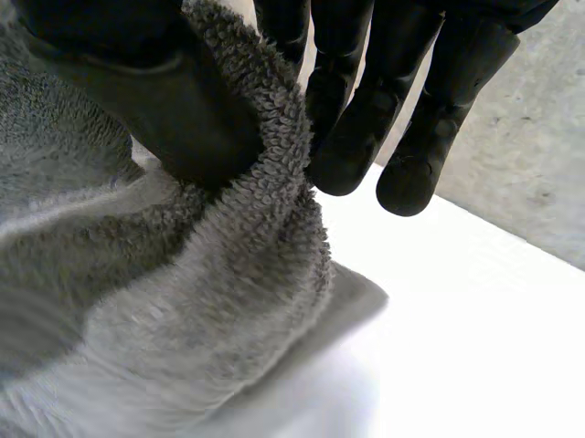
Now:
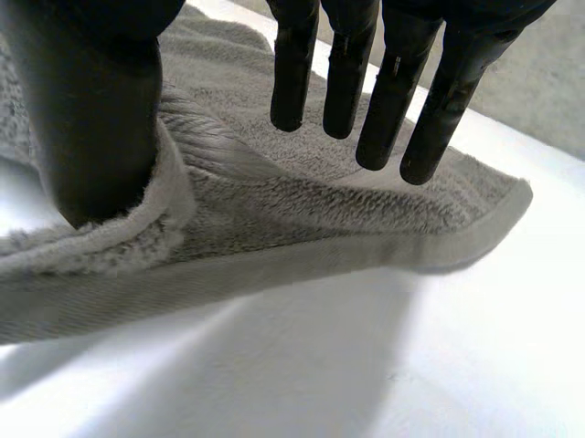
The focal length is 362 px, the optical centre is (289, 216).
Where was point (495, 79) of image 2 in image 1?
[545, 214]
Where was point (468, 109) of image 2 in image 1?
[517, 239]
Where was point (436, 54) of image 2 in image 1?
[483, 183]
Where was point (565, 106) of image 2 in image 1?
out of view
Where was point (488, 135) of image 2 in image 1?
[542, 276]
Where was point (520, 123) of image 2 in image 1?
[574, 258]
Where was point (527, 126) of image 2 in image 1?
[582, 262]
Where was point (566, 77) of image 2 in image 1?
out of view
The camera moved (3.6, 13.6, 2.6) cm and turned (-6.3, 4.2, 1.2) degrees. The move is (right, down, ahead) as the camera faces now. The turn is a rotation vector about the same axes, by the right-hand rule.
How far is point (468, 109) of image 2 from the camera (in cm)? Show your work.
Same point in image 1: (517, 239)
Lens distortion: small
With the camera's turn undone = (517, 239) rotated by (6.3, -4.2, -1.2) degrees = (481, 195)
Parallax in y = 195 − 109 = 86 px
Pixels from centre = 195 − 216 = -21 px
Depth = (focal length × move down − pixels from centre × move ahead) / parallax = (362 × 13.6 − (-21) × 2.6) / 86 = (4923.2 − (-54.6)) / 86 = 4977.8 / 86 = 57.9 cm
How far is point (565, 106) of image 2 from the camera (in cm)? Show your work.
Same point in image 1: out of view, so can't triangulate
Depth by eye ≈ 50.7 cm
